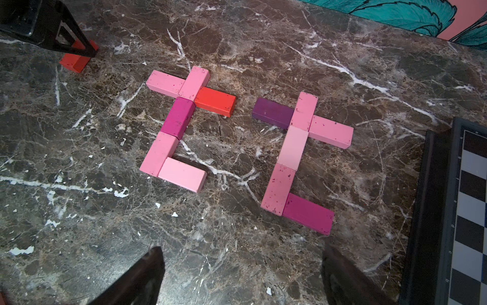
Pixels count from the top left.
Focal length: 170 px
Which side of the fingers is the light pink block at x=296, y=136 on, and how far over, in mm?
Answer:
Right by 80 mm
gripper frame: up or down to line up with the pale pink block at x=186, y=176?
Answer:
Down
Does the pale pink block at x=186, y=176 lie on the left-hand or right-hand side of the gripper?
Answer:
Left
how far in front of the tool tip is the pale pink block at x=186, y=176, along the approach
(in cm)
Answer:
Approximately 13.8 cm
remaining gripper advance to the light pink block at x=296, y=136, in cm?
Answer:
Approximately 17.6 cm
